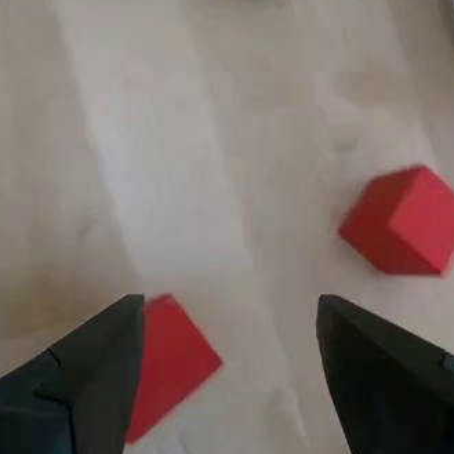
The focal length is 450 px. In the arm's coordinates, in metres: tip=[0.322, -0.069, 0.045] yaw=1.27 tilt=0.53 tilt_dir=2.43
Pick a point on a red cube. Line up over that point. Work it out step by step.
Red cube: pixel (407, 221)
Going straight down, the gripper lands at: (182, 303)
Offset right in the image ≈ 0.074 m
Offset up in the image ≈ 0.028 m
Image right, in the arm's axes = (cos(yaw), sin(yaw)) = (cos(1.27), sin(1.27)) = (0.296, 0.955)
Image up, in the arm's axes = (-sin(yaw), cos(yaw)) = (-0.955, 0.296)
Move = offset right · image right + offset up · image up = 0.074 · (0.296, 0.955) + 0.028 · (-0.955, 0.296) = (-0.005, 0.079) m
New position = tip + move = (0.322, -0.069) + (-0.005, 0.079) = (0.317, 0.010) m
Distance to move = √((-0.005)² + 0.079²) = 0.079 m
Already lined up (within 0.02 m)? 0.079 ≥ 0.02, so no
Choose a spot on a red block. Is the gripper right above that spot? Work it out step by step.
Red block: pixel (177, 355)
Going straight down, the gripper lands at: (182, 303)
Offset right in the image ≈ -0.006 m
Offset up in the image ≈ -0.015 m
Image right, in the arm's axes = (cos(yaw), sin(yaw)) = (cos(1.27), sin(1.27)) = (0.296, 0.955)
Image up, in the arm's axes = (-sin(yaw), cos(yaw)) = (-0.955, 0.296)
Move = offset right · image right + offset up · image up = -0.006 · (0.296, 0.955) + (-0.015) · (-0.955, 0.296) = (0.013, -0.010) m
New position = tip + move = (0.322, -0.069) + (0.013, -0.010) = (0.335, -0.079) m
Distance to move = √(0.013² + (-0.010)²) = 0.016 m
Lined up (within 0.02 m)? 0.016 < 0.02, so yes
